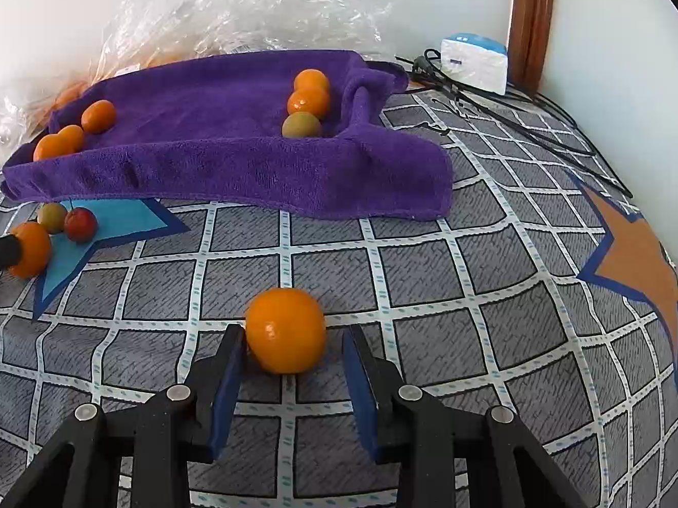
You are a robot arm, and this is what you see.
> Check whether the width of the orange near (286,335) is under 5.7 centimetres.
Yes
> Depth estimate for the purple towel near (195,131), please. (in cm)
24.0 centimetres
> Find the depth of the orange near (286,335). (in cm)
10.5 centimetres
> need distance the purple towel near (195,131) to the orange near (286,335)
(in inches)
8.0 inches
